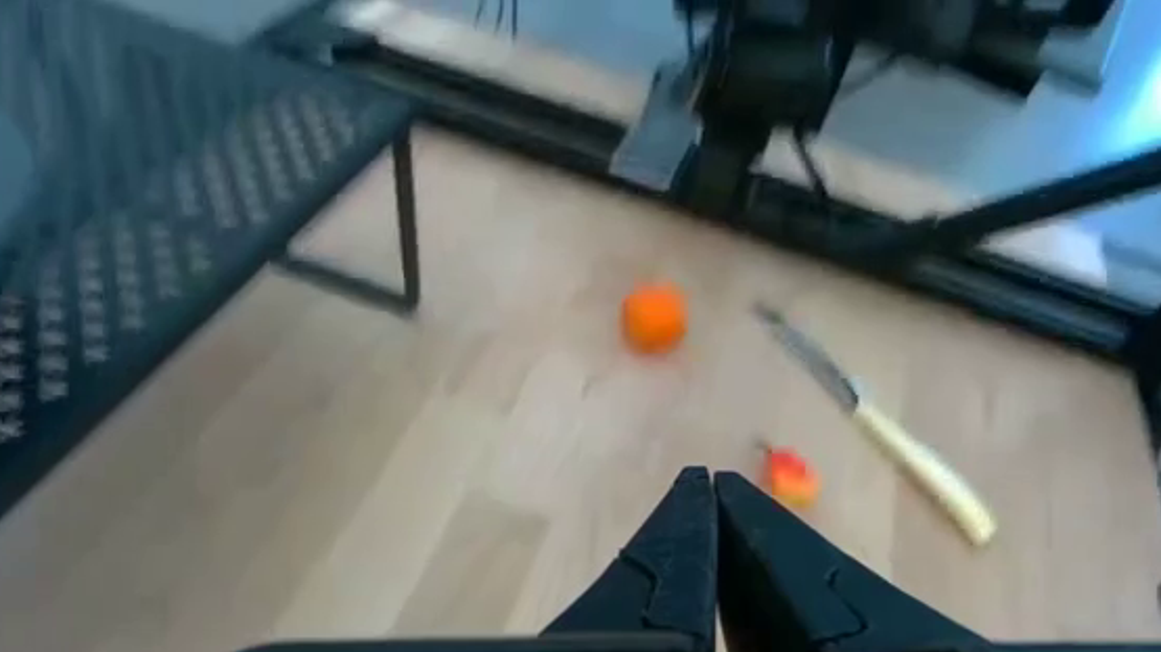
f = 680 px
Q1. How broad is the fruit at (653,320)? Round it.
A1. 4 centimeters, roughly.

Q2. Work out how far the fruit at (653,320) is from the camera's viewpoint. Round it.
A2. The fruit at (653,320) sits about 43 centimeters away.

